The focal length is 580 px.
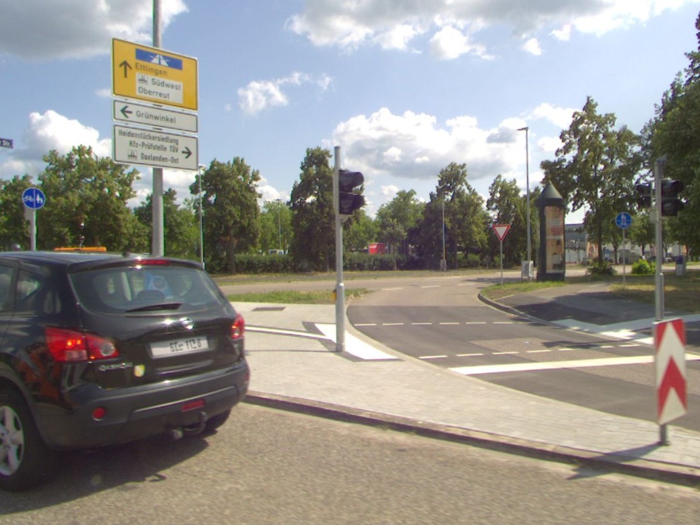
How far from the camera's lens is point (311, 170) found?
54.1 metres

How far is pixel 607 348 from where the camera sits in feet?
34.8

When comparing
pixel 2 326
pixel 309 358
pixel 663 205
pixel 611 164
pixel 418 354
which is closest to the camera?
pixel 2 326

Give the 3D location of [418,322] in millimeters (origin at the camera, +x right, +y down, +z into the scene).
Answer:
(1756, 1450, 14538)

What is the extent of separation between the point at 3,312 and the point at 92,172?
42.8 m

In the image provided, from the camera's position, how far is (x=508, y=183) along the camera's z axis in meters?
76.2

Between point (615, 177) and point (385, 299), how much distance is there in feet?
66.9

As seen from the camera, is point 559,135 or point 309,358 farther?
point 559,135

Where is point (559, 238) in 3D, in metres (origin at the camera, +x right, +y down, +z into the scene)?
(11.12, -1.23, 29.89)

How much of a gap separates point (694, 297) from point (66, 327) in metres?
19.8

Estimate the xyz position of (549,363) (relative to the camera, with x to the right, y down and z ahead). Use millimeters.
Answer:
(3168, 1538, 8966)

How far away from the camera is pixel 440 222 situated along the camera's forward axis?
67.6 metres

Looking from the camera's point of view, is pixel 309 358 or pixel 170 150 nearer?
pixel 309 358

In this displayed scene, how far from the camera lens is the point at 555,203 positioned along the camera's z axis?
29782mm

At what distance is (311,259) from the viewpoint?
58.8 meters

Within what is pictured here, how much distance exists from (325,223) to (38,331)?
5017cm

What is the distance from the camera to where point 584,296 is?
20.0 metres

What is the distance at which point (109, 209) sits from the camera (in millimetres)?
43697

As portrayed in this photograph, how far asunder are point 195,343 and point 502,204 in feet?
254

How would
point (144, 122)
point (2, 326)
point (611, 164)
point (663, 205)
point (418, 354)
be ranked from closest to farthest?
point (2, 326) → point (418, 354) → point (663, 205) → point (144, 122) → point (611, 164)

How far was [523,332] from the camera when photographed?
12709 mm

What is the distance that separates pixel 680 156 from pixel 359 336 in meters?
14.6
